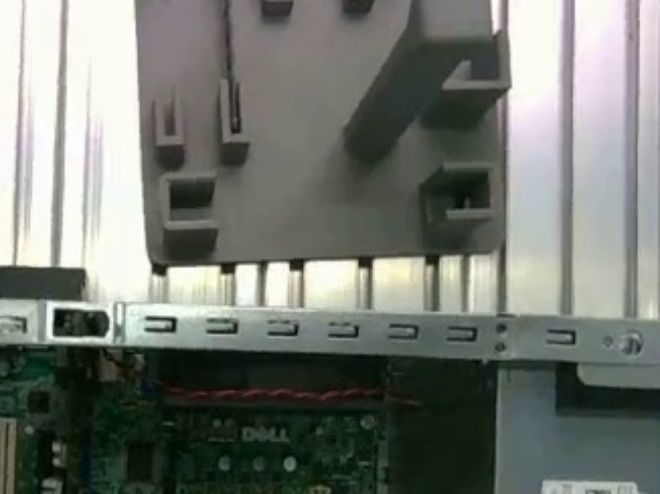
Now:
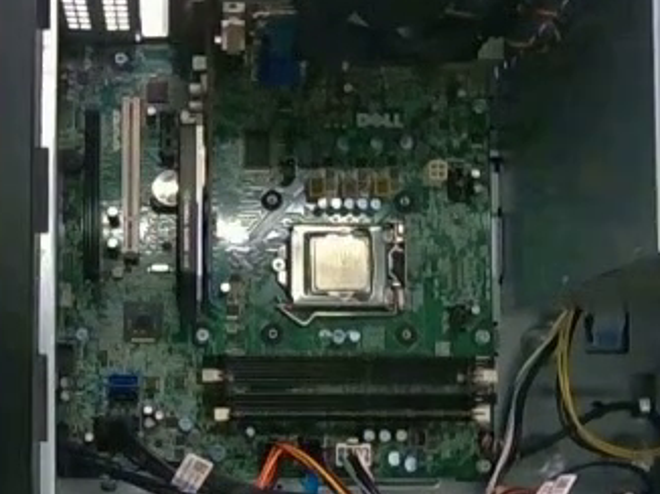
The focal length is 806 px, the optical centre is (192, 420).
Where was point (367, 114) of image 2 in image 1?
[253, 428]
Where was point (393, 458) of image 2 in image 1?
out of view
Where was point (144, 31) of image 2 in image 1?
[28, 343]
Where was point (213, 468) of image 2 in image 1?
out of view
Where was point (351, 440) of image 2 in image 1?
out of view
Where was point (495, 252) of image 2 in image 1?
out of view
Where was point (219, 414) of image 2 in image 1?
out of view
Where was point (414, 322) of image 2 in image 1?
out of view
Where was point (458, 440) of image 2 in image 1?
out of view
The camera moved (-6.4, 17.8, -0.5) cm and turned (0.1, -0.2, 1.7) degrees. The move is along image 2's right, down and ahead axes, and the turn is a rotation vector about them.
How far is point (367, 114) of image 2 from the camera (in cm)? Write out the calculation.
In image 1: (253, 428)
Lens distortion: small
Corrected for the turn = (253, 428) rotated by (-0.1, 0.2, -1.7) degrees = (256, 428)
Shift in y = 428 - 114 = 314 px
Pixels from centre = 428 - 420 = 8 px
Depth = (focal length · move down - pixels from centre · move ahead) / shift = (806 · 17.8 - 8 · (-0.5)) / 314 = (14346.8 - (-4)) / 314 = 14350.8 / 314 = 45.7 cm
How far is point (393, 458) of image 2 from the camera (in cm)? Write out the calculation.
In image 1: out of view, so can't triangulate
Depth ≈ 44.0 cm
